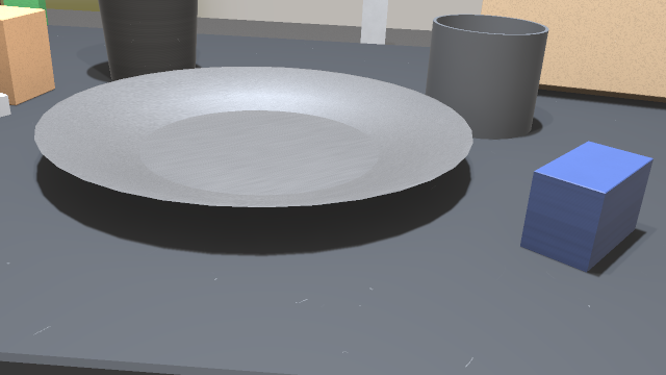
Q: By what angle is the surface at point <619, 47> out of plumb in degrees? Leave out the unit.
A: 22
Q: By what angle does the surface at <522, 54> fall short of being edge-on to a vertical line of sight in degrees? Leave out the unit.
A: 0
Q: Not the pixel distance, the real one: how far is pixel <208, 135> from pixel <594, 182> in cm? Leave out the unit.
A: 23.3
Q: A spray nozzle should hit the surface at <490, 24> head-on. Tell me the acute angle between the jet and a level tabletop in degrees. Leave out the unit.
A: 0
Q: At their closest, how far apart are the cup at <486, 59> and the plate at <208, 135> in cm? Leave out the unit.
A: 0.6
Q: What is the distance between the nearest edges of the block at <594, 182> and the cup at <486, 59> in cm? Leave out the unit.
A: 10.8
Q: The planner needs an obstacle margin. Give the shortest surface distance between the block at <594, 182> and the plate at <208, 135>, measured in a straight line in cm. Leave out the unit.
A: 4.5
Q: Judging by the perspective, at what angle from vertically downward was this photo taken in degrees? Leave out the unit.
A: 66
